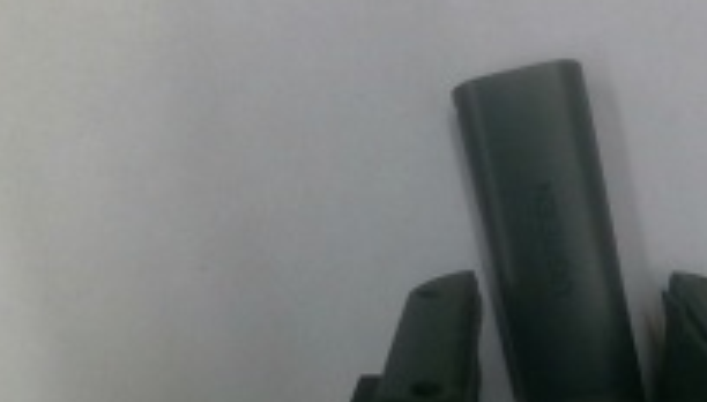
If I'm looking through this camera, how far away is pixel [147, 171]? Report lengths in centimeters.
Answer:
12.5 cm
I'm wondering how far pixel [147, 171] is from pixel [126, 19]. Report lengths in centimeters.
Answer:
2.4 cm
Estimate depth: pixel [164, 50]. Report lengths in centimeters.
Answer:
12.6 cm
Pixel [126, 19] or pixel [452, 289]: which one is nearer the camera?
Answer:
pixel [452, 289]
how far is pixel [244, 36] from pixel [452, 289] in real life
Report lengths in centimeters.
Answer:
5.1 cm
